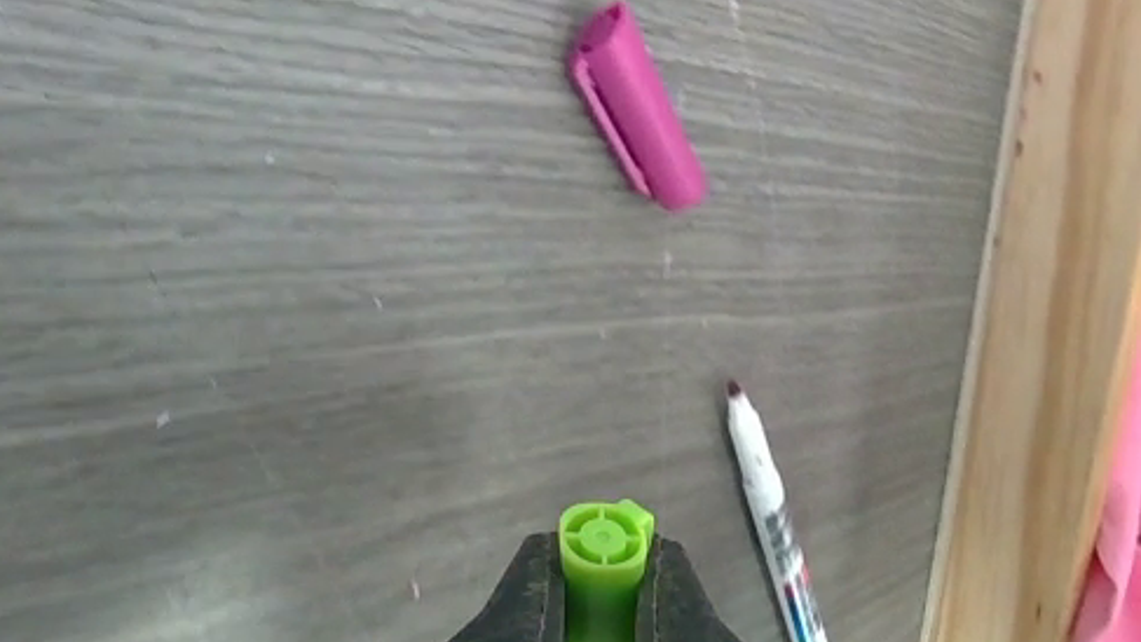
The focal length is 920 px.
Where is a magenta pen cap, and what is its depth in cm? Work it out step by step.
Pixel: (638, 104)
Endpoints: (589, 17), (675, 210)
Span in the image = √((675 − 589)² + (210 − 17)²) = 211 px
Physical span ≈ 4.0 cm
Depth = focal length × physical span / span in the image = 920 × 4.0 / 211 = 17.4 cm
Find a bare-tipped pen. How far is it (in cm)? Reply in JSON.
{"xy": [779, 547], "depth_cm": 25.4}
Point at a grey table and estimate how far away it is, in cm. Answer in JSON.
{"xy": [209, 237], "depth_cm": 13.2}
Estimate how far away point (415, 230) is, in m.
0.16
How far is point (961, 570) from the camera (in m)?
0.35
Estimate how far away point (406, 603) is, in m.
0.17
